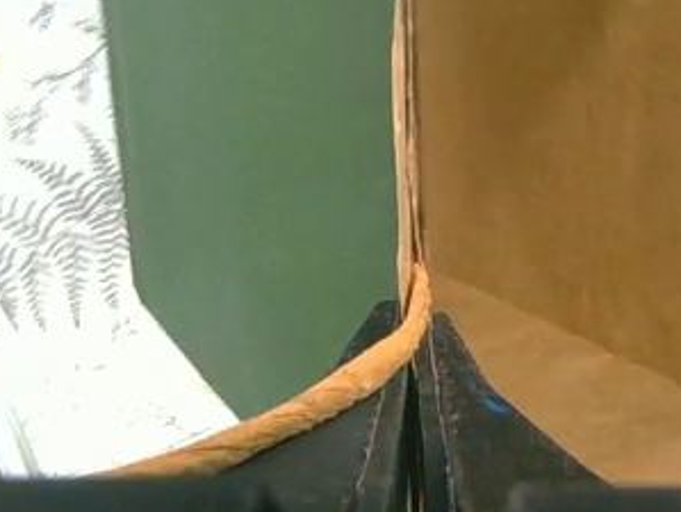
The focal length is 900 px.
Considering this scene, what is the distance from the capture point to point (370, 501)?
0.073 meters

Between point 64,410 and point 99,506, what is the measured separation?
1.568 ft

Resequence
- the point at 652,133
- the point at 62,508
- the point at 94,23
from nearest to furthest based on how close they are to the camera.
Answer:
the point at 62,508 < the point at 652,133 < the point at 94,23

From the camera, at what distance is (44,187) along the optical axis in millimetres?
482

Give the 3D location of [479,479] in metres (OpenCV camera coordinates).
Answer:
(0.012, 0.019, 0.078)

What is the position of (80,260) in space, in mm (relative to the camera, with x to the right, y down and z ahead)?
(-135, 2, 482)

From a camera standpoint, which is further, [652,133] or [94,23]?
[94,23]

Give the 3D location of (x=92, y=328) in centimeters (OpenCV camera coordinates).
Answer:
(-12.9, 3.8, 48.4)

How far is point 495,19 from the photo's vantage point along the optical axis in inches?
10.36

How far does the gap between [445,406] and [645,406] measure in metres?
0.136

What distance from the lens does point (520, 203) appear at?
0.264 meters

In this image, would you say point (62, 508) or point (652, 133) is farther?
point (652, 133)

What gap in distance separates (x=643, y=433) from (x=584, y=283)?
5.4 cm

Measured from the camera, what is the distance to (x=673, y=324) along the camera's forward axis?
0.742ft

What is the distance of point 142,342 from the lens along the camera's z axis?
0.481m

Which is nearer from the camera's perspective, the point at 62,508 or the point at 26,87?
the point at 62,508

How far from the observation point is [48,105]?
480 millimetres

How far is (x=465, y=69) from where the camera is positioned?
275 millimetres

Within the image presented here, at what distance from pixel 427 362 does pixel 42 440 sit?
1.374ft

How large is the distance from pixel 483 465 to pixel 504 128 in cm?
19.7

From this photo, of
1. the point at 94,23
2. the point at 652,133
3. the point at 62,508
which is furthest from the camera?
the point at 94,23

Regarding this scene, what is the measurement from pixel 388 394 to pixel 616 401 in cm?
13.4

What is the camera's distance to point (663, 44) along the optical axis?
0.727ft
